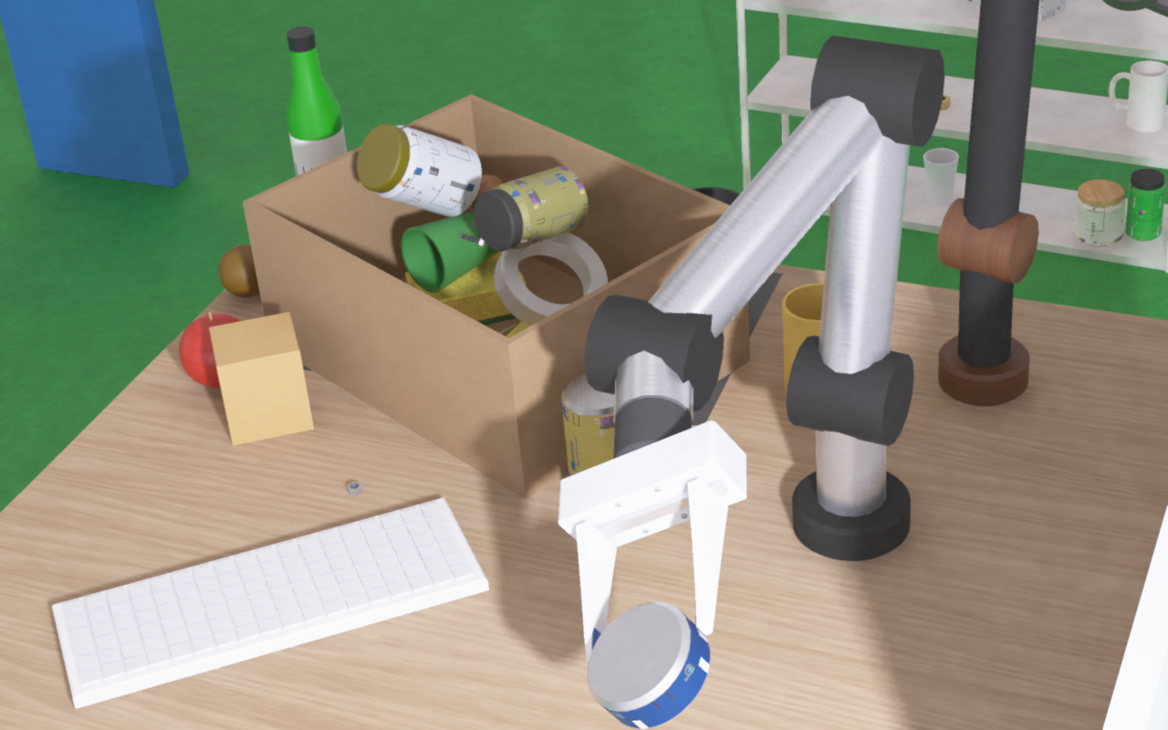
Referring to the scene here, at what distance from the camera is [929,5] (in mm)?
3773

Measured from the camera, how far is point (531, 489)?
1.911 meters

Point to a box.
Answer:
[261,378]

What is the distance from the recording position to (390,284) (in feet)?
6.315

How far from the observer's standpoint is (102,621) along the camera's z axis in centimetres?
178.5

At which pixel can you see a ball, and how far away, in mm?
[239,272], 2211 mm

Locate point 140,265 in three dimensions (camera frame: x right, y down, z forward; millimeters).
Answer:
(-863, -195, 4068)

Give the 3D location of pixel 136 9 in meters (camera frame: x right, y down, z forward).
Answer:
(-0.879, -0.698, 4.100)

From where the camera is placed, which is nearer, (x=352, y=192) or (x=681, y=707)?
(x=681, y=707)

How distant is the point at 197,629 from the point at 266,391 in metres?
0.302

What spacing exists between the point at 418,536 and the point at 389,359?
21.2cm

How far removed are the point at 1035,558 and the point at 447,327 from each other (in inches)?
21.85

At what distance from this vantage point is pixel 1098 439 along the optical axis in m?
1.922

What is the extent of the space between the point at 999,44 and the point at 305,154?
832 mm

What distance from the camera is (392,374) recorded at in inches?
78.59

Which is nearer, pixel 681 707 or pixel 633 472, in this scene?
pixel 681 707

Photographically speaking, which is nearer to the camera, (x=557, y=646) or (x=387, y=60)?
(x=557, y=646)

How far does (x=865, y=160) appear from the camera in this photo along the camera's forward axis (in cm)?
165.5

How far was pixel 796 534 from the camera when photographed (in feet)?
6.004
